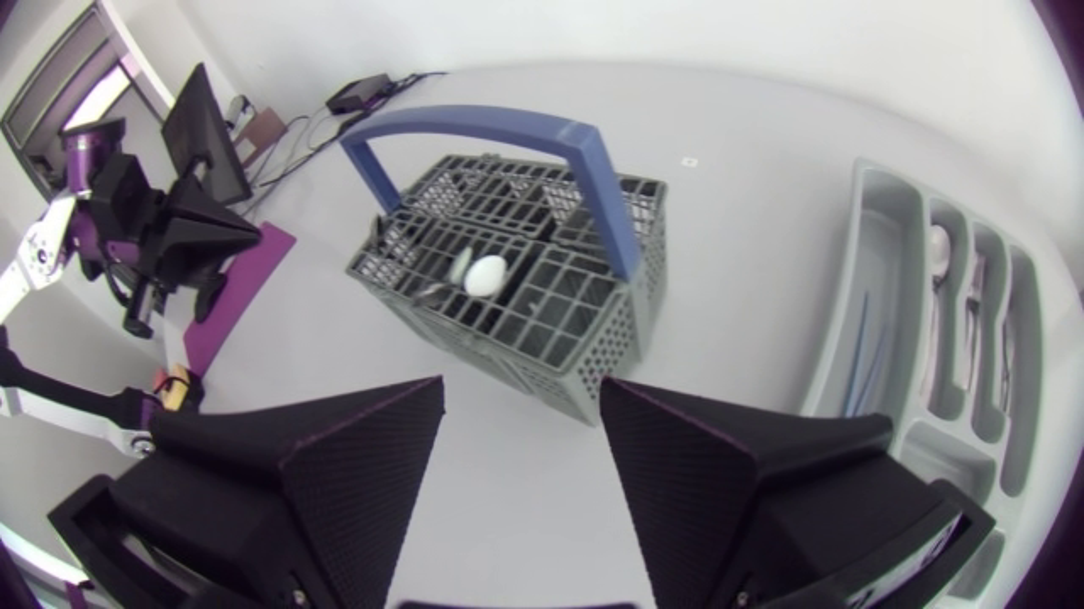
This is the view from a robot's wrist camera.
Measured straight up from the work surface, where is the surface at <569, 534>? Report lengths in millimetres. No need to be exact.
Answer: 0 millimetres
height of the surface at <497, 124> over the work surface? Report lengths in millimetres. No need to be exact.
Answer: 212 millimetres
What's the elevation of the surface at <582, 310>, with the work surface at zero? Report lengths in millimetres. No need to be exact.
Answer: 119 millimetres
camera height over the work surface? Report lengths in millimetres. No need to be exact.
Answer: 292 millimetres
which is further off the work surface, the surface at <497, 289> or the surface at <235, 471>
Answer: the surface at <235, 471>
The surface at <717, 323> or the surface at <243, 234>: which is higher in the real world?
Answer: the surface at <243, 234>
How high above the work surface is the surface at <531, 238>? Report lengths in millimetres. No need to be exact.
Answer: 123 millimetres
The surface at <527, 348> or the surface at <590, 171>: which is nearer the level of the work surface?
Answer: the surface at <527, 348>
